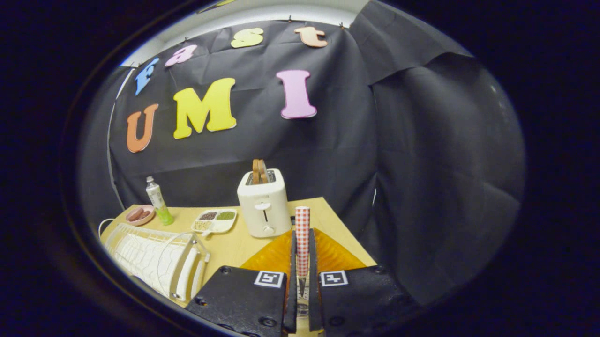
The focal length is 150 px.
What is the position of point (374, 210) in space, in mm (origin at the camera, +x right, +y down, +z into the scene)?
(419, 265, 812)

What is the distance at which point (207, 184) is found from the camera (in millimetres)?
609

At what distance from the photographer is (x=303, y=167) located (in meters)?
0.687

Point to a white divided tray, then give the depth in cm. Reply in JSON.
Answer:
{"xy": [215, 220], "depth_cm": 44.5}

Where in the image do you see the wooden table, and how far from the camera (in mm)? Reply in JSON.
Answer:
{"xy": [234, 245], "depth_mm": 339}

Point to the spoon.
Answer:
(302, 238)

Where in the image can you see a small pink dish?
(139,215)

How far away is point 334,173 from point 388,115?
425 millimetres

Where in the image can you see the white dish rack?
(154, 257)

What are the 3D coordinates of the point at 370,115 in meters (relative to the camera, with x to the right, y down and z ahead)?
(0.342, -0.338, 0.682)

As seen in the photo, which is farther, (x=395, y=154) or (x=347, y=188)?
(x=347, y=188)

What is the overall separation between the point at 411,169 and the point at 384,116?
1.078 feet

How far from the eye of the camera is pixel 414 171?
48.5cm

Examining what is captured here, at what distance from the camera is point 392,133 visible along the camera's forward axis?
23.18 inches

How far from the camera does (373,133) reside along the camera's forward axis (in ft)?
2.307

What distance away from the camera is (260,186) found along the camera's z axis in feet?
1.156

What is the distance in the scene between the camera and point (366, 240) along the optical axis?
88.1cm

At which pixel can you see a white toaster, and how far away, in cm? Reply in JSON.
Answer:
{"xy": [263, 203], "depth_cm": 33.2}

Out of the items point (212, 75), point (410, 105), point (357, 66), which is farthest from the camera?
point (357, 66)

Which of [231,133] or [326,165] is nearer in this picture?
[231,133]

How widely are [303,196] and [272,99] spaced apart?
0.538m

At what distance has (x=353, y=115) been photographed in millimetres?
667

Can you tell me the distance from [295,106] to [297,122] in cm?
8.4
